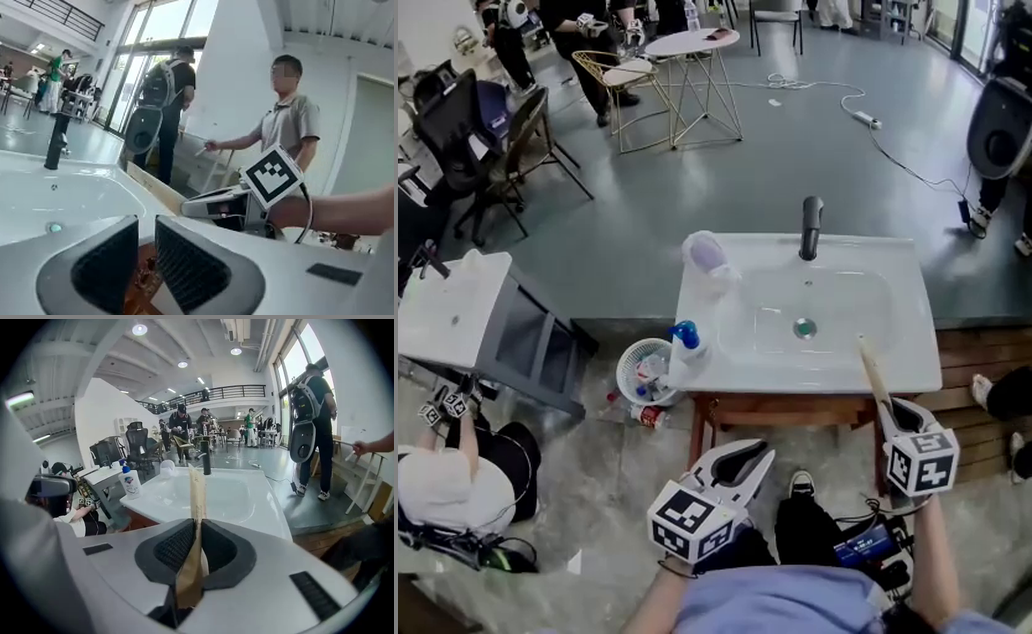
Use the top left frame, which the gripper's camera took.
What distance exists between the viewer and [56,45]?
340.4 cm

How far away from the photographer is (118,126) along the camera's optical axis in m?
3.940

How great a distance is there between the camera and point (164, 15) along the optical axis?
3560mm

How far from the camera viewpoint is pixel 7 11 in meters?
1.757

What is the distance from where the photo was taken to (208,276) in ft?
0.246

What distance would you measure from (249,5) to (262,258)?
3.567m

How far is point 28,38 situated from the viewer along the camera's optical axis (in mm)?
2642

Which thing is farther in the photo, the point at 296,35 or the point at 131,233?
the point at 296,35

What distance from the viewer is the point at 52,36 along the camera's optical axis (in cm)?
314.0

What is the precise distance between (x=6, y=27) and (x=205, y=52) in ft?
17.283

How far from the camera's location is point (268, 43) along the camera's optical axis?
2.302m

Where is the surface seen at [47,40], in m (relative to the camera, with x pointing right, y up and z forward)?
(-4.153, 3.404, 3.117)

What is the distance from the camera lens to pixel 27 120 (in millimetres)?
1889

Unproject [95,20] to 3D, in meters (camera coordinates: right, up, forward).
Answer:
(-3.072, 4.493, 3.944)

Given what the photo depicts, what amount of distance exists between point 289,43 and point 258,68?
23.75 inches

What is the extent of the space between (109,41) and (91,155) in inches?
165.02

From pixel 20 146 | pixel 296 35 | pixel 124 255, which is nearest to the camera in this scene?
pixel 124 255

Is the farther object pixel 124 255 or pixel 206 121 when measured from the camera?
pixel 206 121

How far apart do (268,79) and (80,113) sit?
419.1 centimetres

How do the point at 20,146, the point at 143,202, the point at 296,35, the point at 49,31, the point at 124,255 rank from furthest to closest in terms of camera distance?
the point at 49,31, the point at 296,35, the point at 20,146, the point at 143,202, the point at 124,255

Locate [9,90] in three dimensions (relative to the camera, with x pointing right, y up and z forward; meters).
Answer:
(-2.889, 0.987, 1.602)

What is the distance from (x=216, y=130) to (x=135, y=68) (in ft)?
9.348

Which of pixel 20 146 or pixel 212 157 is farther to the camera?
pixel 212 157
